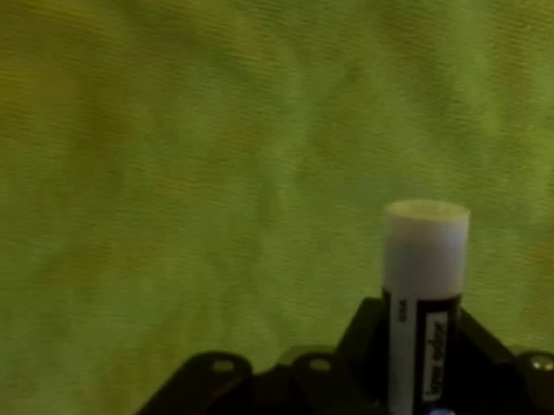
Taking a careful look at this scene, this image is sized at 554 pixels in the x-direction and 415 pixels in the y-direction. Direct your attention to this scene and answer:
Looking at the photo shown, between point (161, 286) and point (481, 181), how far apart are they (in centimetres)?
11.9

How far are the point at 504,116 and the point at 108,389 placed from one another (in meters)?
0.172

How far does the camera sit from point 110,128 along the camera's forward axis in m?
0.219

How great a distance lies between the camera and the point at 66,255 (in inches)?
8.86

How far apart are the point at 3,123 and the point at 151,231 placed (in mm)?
61

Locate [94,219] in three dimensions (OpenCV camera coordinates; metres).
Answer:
(-0.064, 0.005, 0.223)

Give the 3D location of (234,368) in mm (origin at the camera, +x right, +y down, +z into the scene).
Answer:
(-8, 32, 123)

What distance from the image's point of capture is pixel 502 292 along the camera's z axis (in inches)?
8.93

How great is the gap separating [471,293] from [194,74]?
12.5 cm

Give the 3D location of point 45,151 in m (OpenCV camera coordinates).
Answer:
(-0.079, -0.019, 0.220)

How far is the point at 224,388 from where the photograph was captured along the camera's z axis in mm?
115

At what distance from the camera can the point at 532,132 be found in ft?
0.714

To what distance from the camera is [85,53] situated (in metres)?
0.216

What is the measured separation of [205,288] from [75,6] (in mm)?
104

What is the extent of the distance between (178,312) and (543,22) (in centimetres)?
16.0

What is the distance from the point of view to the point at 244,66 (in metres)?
0.215

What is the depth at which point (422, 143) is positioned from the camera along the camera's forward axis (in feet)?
0.718

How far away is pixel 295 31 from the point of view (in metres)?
0.214
